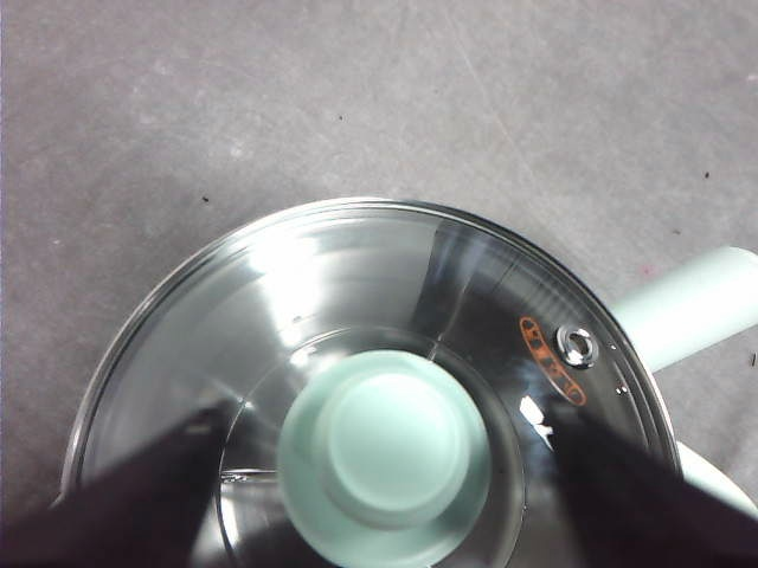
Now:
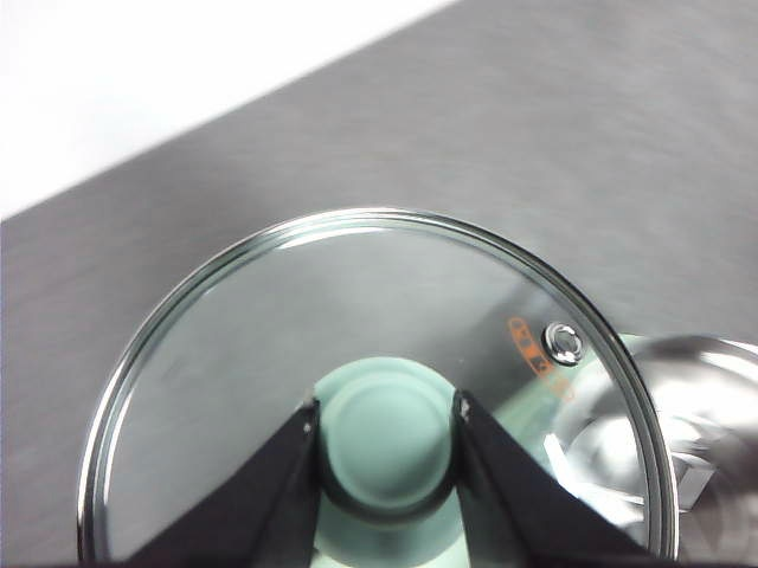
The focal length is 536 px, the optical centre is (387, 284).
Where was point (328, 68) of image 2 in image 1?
out of view
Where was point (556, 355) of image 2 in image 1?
moved
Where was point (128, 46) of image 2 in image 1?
out of view
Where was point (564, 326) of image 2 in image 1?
moved
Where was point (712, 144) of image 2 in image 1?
out of view
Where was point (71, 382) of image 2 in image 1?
out of view
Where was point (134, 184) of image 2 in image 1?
out of view
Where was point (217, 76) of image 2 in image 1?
out of view
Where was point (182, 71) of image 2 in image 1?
out of view
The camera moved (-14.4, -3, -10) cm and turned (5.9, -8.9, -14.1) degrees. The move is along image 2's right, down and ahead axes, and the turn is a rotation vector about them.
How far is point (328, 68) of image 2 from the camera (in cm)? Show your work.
Same point in image 1: out of view, so can't triangulate
Estimated depth ≈ 55.7 cm
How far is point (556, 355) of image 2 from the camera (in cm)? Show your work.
Same point in image 1: it moved, so can't triangulate
Estimated depth ≈ 17.1 cm
